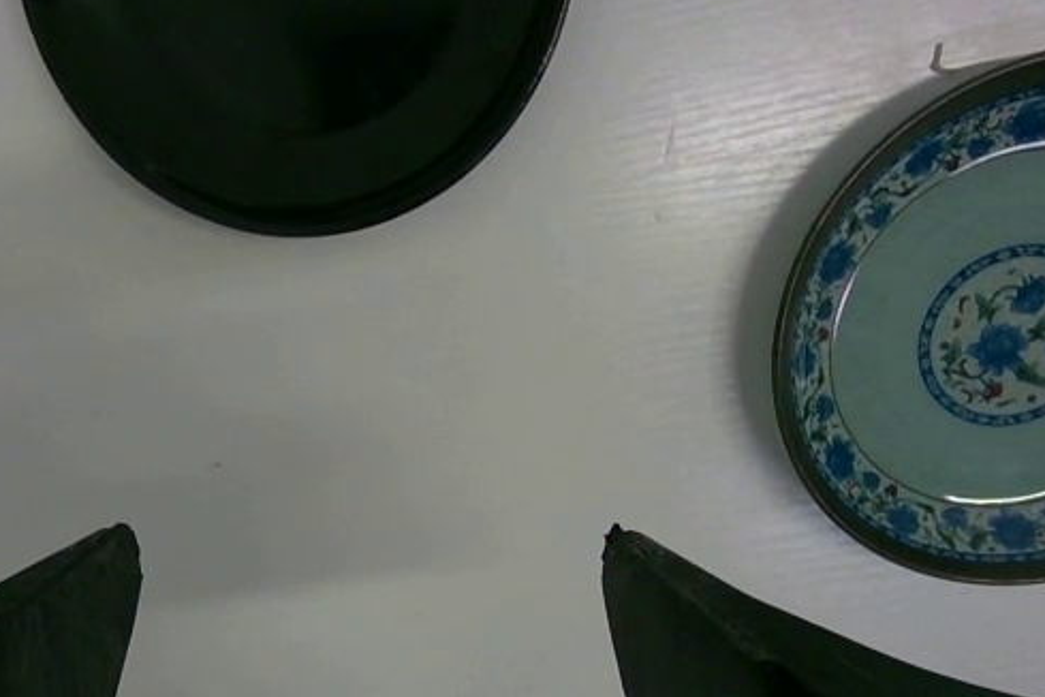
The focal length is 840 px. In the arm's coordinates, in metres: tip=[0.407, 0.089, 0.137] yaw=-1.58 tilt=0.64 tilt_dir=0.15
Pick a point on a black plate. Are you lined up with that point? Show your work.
Black plate: pixel (293, 60)
Going straight down, the gripper lands at: (428, 411)
Error right in the image ≈ -0.037 m
Error up in the image ≈ 0.103 m
Image right, in the arm's axes = (cos(yaw), sin(yaw)) = (cos(-1.58), sin(-1.58)) = (-0.009, -1.000)
Image up, in the arm's axes = (-sin(yaw), cos(yaw)) = (1.000, -0.009)
Move = error right · image right + error up · image up = -0.037 · (-0.009, -1.000) + 0.103 · (1.000, -0.009) = (0.103, 0.036) m
Target = tip + move = (0.407, 0.089) + (0.103, 0.036) = (0.510, 0.125) m
Distance to move = √(0.103² + 0.036²) = 0.109 m
Lined up (within 0.02 m)? 0.109 ≥ 0.02, so no
